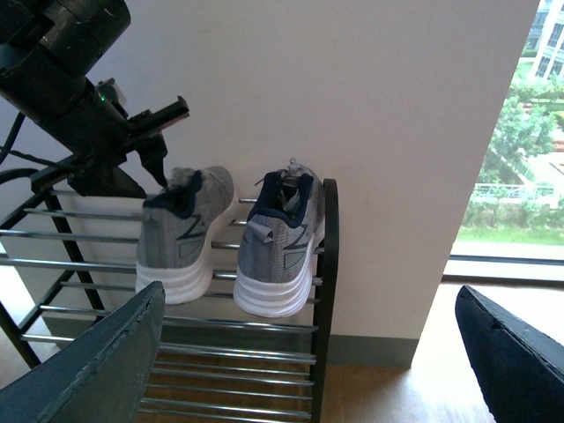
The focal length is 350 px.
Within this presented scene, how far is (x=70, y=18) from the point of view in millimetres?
248

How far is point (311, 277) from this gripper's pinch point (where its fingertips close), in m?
0.297

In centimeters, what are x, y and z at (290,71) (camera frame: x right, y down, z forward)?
(1.1, -19.8, 48.1)

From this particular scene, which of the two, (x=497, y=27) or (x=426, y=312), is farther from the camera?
(x=426, y=312)

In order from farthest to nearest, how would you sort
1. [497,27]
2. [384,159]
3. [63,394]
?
[384,159] → [497,27] → [63,394]

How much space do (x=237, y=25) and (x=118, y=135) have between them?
233 millimetres

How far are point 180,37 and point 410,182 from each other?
0.401 m

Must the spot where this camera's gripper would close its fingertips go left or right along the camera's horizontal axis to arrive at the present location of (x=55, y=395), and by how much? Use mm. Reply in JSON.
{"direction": "left", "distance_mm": 47}

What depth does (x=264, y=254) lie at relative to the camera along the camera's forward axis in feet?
1.060

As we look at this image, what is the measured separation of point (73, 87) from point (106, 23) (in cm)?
5.6

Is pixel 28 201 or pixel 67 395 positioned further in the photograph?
pixel 28 201

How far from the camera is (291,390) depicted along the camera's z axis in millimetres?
812

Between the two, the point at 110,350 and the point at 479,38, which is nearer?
the point at 110,350

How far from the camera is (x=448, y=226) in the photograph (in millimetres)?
609

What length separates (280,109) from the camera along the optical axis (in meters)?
0.510

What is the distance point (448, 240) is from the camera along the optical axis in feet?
2.050

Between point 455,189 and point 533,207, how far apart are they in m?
0.708

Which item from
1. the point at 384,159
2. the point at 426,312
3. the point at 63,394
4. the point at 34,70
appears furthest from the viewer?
the point at 426,312

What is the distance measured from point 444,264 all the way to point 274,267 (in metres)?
0.455

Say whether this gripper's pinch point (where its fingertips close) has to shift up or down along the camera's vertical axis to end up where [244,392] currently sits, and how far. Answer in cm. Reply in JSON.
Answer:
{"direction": "down", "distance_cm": 38.6}

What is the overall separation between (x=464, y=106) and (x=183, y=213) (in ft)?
1.344

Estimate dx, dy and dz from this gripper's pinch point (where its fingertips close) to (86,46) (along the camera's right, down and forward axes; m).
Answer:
(-0.155, -0.150, 0.161)

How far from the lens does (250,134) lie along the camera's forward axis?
21.04 inches

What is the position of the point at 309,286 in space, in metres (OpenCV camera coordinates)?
(0.030, 0.078, 0.385)

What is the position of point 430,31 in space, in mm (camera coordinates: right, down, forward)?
(187, -233, 440)

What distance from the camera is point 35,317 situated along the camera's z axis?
590mm

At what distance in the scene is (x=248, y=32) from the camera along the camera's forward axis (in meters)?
0.457
